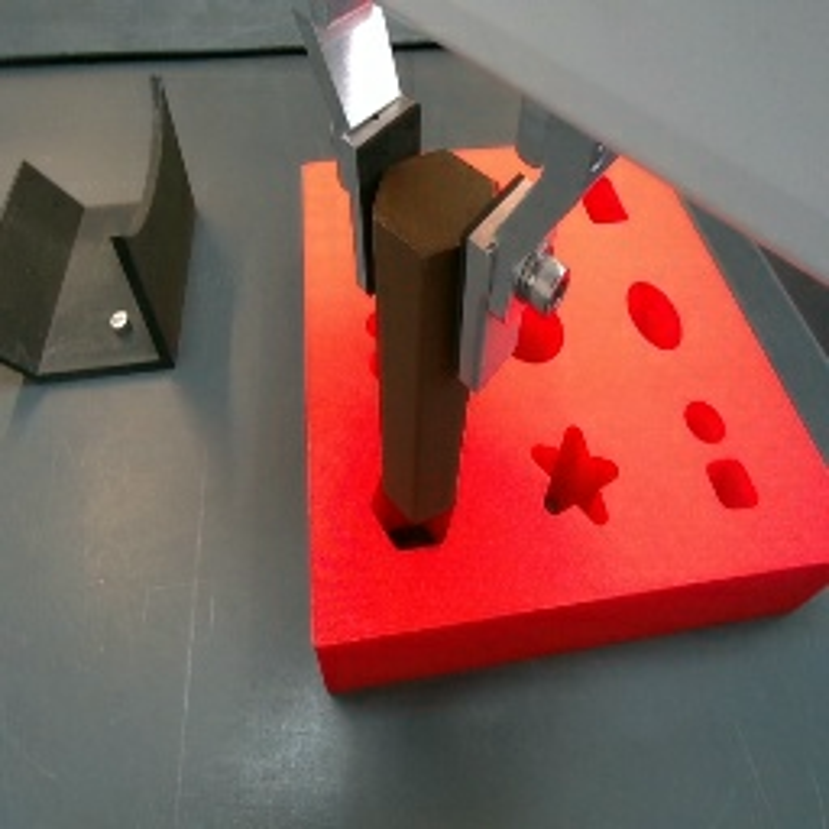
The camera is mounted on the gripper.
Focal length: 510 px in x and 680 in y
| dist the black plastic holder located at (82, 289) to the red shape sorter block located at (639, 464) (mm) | 334 |
